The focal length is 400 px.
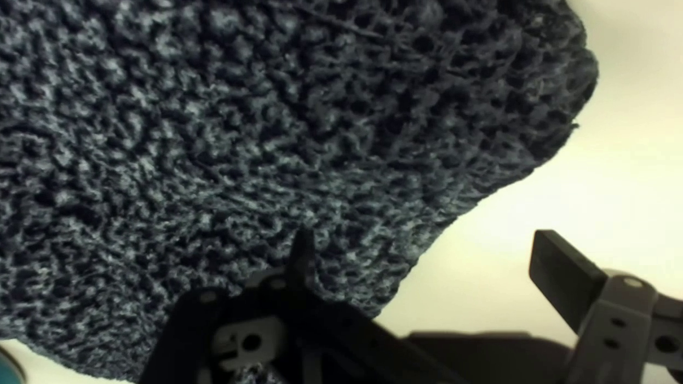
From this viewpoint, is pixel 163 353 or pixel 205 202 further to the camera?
pixel 205 202

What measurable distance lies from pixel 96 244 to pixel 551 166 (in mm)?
262

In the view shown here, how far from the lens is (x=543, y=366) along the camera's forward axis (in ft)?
0.282

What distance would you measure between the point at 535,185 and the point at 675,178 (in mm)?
71

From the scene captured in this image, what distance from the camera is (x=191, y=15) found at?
0.164m

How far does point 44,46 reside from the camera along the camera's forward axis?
0.182 m

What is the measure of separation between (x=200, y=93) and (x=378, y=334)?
0.143 m

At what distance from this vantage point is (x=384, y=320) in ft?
0.995

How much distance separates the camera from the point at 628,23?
0.575ft

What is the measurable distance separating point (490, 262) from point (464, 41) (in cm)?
16.3

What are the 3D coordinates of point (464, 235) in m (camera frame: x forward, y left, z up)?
(0.252, -0.077, -0.027)

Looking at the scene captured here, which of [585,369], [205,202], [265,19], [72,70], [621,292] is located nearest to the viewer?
[585,369]

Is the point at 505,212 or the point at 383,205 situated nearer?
the point at 383,205

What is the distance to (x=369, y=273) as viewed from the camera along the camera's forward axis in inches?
8.83

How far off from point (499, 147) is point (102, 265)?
0.238m

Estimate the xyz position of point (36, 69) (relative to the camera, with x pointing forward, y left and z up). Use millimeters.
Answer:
(188, 142, 57)

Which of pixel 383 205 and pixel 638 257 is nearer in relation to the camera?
pixel 383 205

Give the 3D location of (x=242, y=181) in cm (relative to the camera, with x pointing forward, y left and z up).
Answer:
(20.2, 4.9, 0.6)

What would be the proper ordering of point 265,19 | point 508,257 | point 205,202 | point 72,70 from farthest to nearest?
point 508,257 > point 205,202 > point 72,70 > point 265,19

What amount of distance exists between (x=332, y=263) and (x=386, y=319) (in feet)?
0.343

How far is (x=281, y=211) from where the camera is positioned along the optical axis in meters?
0.221

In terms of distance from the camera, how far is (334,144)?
0.568 feet

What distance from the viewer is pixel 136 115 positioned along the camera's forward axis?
0.643ft
